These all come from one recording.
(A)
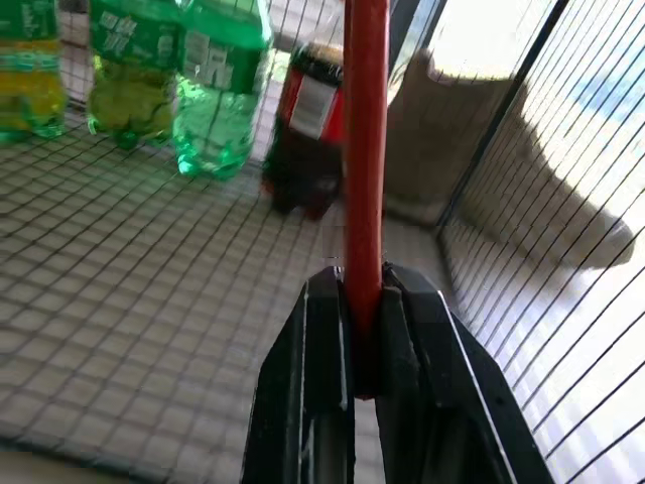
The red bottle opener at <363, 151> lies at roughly 2.8 inches from the camera.
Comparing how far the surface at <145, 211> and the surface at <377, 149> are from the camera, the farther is the surface at <145, 211>.
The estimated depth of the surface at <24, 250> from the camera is 7.5 inches.
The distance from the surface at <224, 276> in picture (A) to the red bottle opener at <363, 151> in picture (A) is 6.5 inches.
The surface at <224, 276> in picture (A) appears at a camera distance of 8.7 inches.
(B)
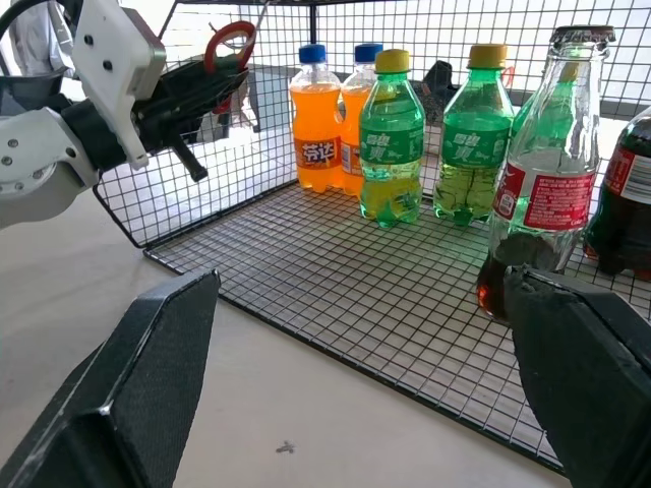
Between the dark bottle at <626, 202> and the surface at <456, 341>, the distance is 6.5 inches.
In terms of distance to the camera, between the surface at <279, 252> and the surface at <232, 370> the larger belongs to the surface at <279, 252>.
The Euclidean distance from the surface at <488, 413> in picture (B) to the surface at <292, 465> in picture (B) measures 4.1 inches.
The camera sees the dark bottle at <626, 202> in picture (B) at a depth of 11.3 inches.
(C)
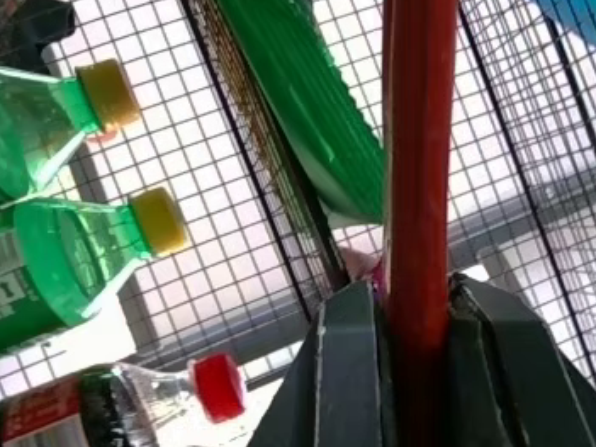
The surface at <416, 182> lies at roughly 3.0 inches from the camera.
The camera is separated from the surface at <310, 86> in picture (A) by 9.5 inches.
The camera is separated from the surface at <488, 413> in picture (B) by 8.3 inches.
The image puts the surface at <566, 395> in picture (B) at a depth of 2.9 inches.
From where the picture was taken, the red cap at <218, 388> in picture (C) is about 11.1 inches away.
